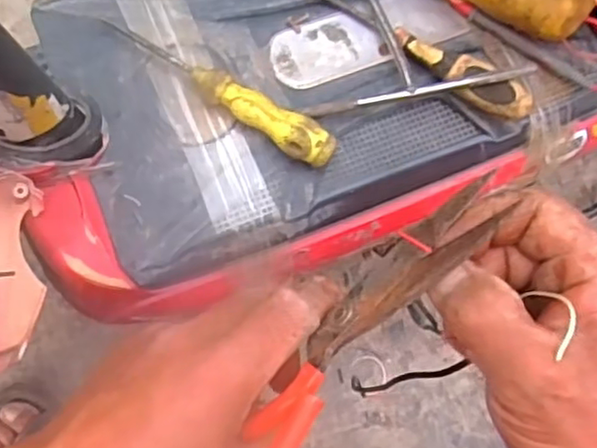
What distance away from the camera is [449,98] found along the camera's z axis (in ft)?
1.735

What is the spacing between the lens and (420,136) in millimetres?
518

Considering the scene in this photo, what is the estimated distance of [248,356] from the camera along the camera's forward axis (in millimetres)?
260

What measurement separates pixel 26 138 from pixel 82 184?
54 millimetres

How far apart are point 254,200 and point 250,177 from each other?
0.061 ft

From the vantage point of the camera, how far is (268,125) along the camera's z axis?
472 mm

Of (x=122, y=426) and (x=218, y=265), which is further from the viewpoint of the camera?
(x=218, y=265)

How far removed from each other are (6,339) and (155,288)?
113 mm

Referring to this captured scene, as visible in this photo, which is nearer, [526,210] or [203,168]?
[526,210]

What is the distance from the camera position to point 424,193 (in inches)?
20.95

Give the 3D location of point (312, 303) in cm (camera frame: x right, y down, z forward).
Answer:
(0.5, 3.4, 27.7)

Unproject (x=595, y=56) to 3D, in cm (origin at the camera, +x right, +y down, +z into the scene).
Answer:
(24.2, -13.8, 56.3)

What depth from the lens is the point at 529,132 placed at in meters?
0.538

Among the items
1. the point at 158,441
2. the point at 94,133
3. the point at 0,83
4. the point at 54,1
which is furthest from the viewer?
the point at 54,1

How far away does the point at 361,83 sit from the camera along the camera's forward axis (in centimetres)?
51.5

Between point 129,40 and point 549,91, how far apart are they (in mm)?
336

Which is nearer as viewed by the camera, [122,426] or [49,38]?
[122,426]

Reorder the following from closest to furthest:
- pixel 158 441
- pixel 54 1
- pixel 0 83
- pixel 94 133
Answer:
pixel 158 441, pixel 0 83, pixel 94 133, pixel 54 1

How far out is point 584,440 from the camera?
23.3 centimetres

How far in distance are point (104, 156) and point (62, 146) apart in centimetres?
3.8

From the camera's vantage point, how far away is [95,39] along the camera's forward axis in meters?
0.489

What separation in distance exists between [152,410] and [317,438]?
1.857 ft

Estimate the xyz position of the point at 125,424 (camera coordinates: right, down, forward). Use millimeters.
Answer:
(-68, 79, 248)
